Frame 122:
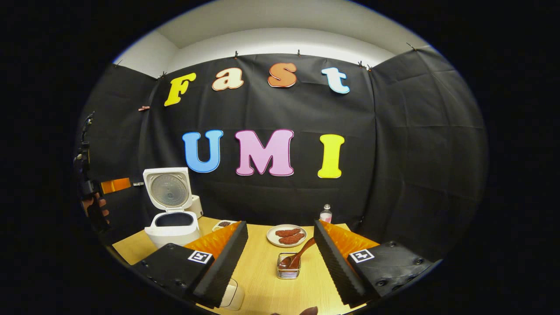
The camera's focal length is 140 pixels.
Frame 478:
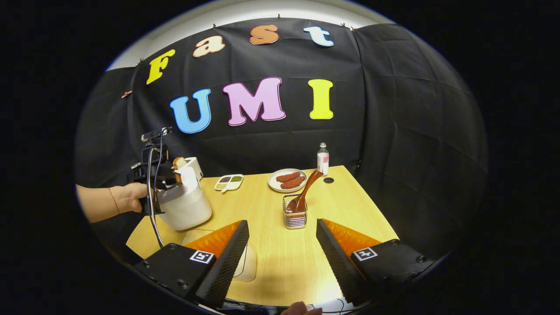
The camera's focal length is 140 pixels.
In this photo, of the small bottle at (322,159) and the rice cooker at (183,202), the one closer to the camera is the rice cooker.
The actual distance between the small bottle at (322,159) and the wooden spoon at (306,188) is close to 289 millimeters.
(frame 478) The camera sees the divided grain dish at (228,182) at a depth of 752 millimeters.
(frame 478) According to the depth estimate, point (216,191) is 686 millimeters from the camera.
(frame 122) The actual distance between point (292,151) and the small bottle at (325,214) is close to 441 millimeters.
